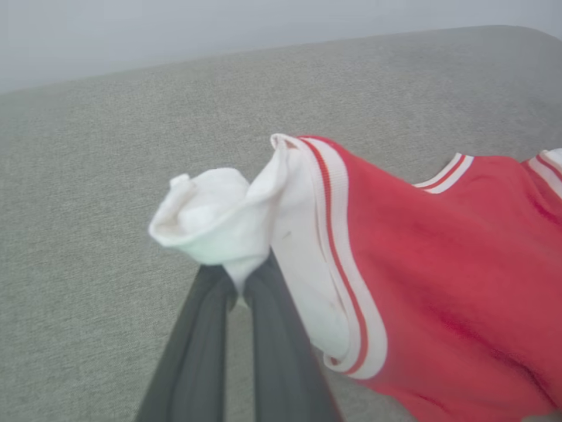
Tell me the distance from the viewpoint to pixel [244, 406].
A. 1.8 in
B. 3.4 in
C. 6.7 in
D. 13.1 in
C
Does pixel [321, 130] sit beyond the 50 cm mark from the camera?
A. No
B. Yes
A
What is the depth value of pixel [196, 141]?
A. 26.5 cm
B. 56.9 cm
A
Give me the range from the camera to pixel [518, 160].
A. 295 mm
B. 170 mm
A
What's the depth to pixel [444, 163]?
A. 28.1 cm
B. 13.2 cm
A
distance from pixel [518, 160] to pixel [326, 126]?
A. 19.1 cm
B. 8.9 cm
A
